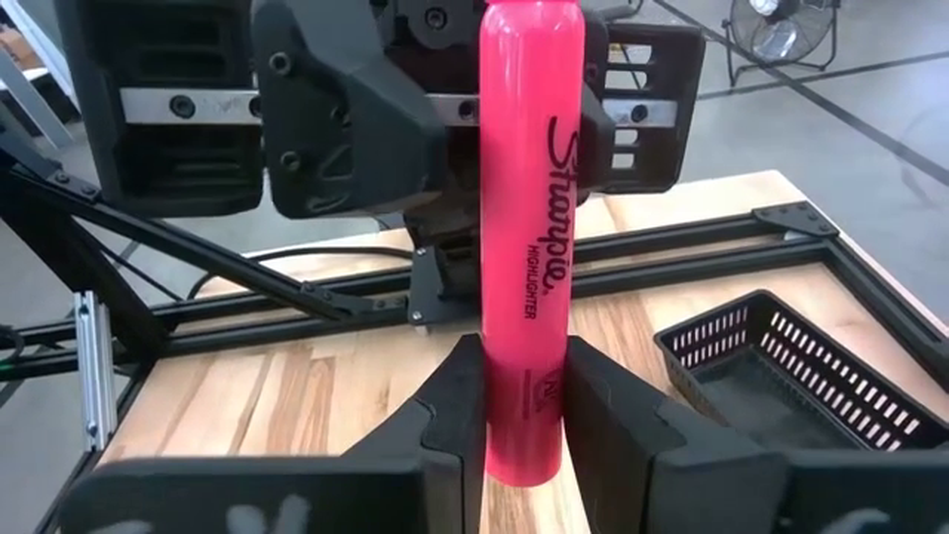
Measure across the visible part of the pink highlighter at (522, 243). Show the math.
Actual span: about 1.6 cm
Edge pixels: (482, 243), (573, 243)
Span in pixels = 573 - 482 = 91 px
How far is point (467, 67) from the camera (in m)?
0.154
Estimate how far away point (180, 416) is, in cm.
46.7
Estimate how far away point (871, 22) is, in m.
3.177
